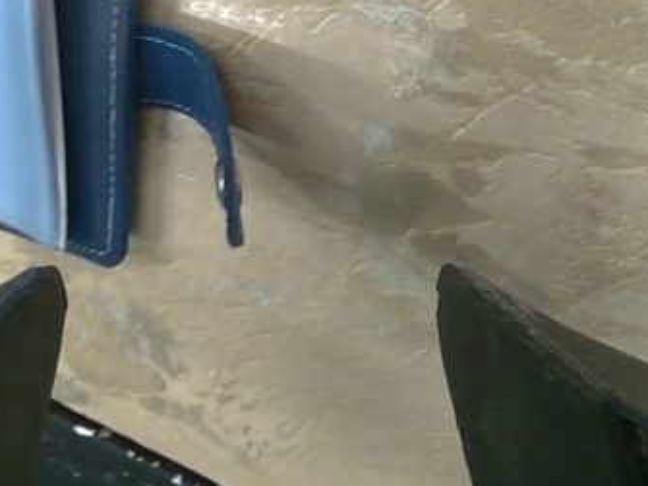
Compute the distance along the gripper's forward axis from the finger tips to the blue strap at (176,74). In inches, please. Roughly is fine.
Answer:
approximately 2 in
